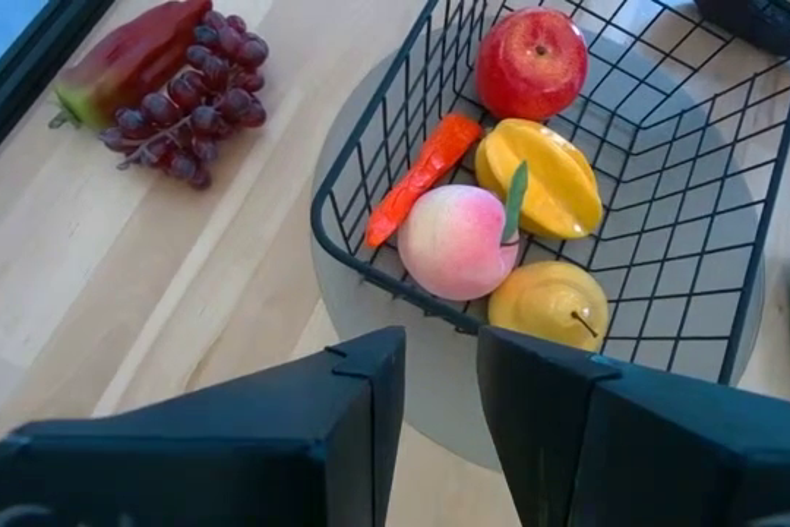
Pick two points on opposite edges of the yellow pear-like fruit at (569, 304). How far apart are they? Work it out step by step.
True size ≈ 7.3 cm
Edges: (498, 286), (609, 315)
Apparent size = sqrt((609 - 498)^2 + (315 - 286)^2) = 115 px
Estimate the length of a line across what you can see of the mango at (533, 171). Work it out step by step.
True size ≈ 10.4 cm
Edges: (492, 129), (593, 233)
Apparent size = sqrt((593 - 492)^2 + (233 - 129)^2) = 145 px
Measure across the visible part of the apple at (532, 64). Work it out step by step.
True size ≈ 7.9 cm
Edges: (476, 64), (587, 64)
Apparent size = 587 - 476 = 111 px
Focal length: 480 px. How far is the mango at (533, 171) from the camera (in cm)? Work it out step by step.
Depth = focal length * true size / apparent size = 480 * 10.4 / 145 = 34.4 cm
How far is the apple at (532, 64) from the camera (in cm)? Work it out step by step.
Depth = focal length * true size / apparent size = 480 * 7.9 / 111 = 34.2 cm
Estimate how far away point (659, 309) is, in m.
0.371
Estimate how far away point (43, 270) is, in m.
0.308
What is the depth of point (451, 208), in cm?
29.0
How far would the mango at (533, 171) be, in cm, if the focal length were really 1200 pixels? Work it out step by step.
Depth = focal length * true size / apparent size = 1200 * 10.4 / 145 = 86.1 cm
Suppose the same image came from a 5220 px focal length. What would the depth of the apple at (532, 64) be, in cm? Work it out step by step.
Depth = focal length * true size / apparent size = 5220 * 7.9 / 111 = 371.5 cm
